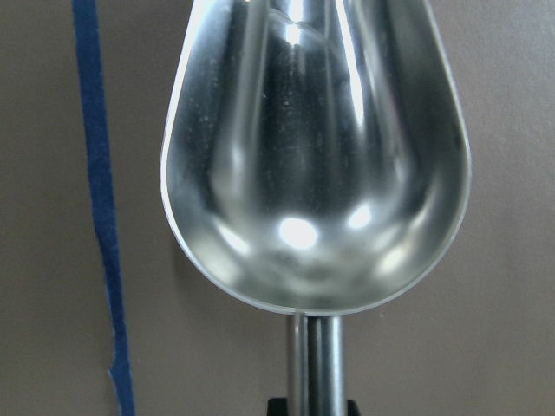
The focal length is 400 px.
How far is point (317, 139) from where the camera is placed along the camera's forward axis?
0.152 meters

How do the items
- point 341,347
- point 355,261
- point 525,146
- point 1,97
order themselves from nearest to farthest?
1. point 341,347
2. point 355,261
3. point 1,97
4. point 525,146

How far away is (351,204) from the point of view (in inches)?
5.88

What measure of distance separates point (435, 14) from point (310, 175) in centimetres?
10.0

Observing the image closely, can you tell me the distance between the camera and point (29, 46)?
6.47 inches

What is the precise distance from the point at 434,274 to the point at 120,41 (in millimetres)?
176

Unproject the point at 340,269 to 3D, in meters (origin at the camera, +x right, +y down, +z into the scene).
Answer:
(0.022, 0.022, 0.140)

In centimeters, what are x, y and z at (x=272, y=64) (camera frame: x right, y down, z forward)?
(-0.2, -5.6, 15.6)

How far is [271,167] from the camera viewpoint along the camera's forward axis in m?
0.149

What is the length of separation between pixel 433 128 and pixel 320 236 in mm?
68

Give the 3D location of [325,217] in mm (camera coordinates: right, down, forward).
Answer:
(17, 4, 147)

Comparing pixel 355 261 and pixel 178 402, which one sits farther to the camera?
pixel 178 402

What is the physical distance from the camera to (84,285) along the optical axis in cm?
17.6

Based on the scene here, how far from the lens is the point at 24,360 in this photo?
176 mm

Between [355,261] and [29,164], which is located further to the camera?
[29,164]

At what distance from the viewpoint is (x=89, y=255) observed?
0.573ft

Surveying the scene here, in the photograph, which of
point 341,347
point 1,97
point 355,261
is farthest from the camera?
point 1,97

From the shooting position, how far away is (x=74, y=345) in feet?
0.582

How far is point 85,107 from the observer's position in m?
0.169

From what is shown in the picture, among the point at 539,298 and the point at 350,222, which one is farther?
the point at 539,298

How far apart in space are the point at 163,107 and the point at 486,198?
0.155m

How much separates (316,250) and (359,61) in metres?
0.077

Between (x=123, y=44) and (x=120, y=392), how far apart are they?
0.502 feet
